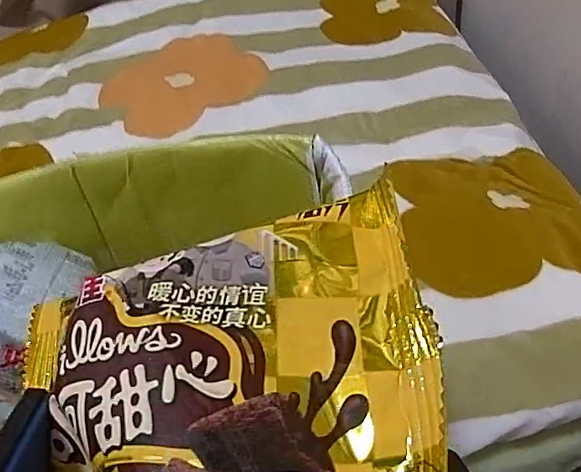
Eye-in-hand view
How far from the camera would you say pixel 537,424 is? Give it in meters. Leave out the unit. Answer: 0.403
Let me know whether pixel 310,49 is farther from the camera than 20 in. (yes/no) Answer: yes
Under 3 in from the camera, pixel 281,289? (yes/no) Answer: no
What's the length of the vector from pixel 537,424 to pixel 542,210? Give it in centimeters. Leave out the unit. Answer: 22.4
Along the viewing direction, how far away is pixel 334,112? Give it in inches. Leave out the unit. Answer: 28.9
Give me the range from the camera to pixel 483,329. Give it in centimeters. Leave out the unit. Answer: 43.1
